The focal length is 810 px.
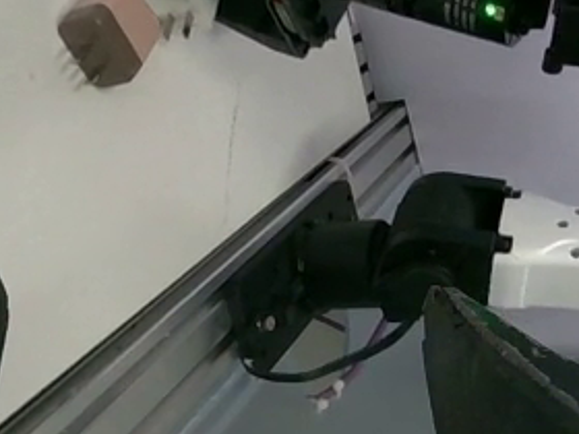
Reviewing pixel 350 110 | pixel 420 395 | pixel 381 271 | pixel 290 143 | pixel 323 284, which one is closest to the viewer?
pixel 381 271

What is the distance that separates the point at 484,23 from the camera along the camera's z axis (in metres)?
0.390

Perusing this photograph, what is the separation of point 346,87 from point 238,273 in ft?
0.854

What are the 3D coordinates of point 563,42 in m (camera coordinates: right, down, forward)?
(0.124, -0.079, 0.371)

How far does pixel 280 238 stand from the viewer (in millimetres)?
561

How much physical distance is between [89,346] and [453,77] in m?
0.511

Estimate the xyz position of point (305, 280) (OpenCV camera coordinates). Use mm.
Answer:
(10, 44, 567)

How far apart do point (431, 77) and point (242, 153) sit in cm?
32.2

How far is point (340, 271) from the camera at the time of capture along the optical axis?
551mm

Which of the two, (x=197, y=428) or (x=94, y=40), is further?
(x=197, y=428)

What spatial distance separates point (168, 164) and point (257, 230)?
9.9 centimetres

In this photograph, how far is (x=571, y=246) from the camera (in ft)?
1.596

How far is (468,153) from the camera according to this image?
82.6cm

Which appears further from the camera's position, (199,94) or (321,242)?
(321,242)

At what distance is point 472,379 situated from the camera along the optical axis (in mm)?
119

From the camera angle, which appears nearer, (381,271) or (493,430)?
(493,430)

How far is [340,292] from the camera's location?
0.556 meters

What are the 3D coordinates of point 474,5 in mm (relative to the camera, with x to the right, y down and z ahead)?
(88, -101, 388)

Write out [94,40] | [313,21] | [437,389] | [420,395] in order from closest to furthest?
[437,389] → [94,40] → [313,21] → [420,395]

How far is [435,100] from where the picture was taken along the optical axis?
2.673 feet

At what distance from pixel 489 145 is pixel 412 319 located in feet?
1.103

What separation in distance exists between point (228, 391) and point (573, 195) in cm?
44.6

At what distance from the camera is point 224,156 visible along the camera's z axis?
0.530 metres
